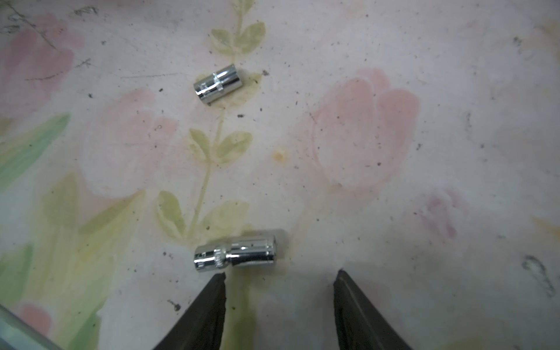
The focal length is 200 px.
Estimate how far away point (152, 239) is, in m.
0.11
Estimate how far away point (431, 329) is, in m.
0.09
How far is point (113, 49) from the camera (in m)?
0.13
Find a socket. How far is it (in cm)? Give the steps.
Position in the image: (235, 254)
Endpoints: (193, 256), (276, 246)
Size in pixels = √((276 - 193)² + (256 - 246)²) = 84 px
Real size ≈ 4.4 cm
Depth = focal length · real size / size in pixels = 200 · 4.4 / 84 = 10.5 cm
